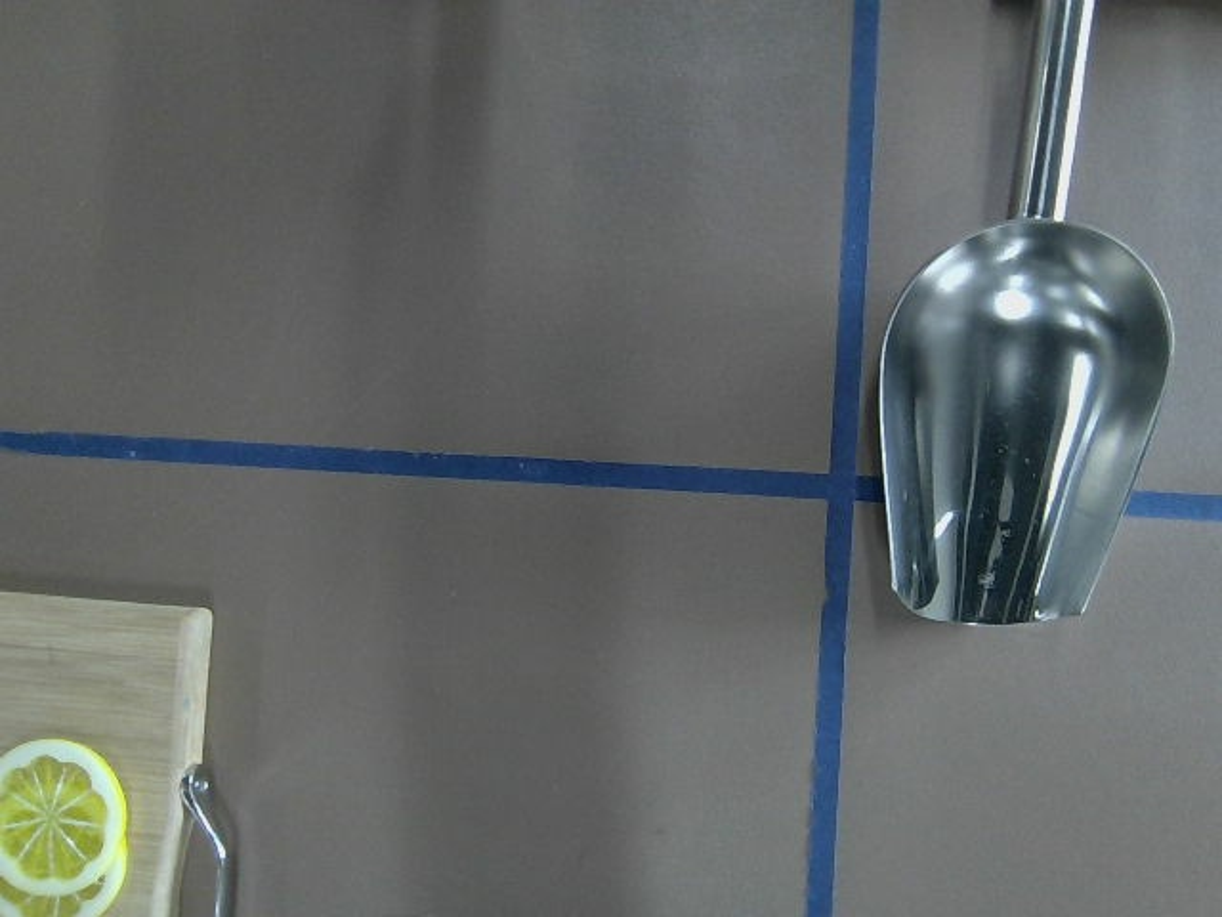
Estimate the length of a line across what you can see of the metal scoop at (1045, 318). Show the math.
Real size ≈ 9.0 cm
Endpoints: (911, 283), (1170, 351)
Size in the image = sqrt((1170 - 911)^2 + (351 - 283)^2) = 268 px
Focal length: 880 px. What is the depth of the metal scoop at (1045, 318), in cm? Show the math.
Distance = focal length * real size / size in the image = 880 * 9.0 / 268 = 29.6 cm
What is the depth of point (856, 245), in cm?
34.9
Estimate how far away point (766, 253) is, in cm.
35.0
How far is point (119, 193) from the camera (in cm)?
36.9
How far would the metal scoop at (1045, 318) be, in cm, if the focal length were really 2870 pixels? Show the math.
Distance = focal length * real size / size in the image = 2870 * 9.0 / 268 = 96.4 cm
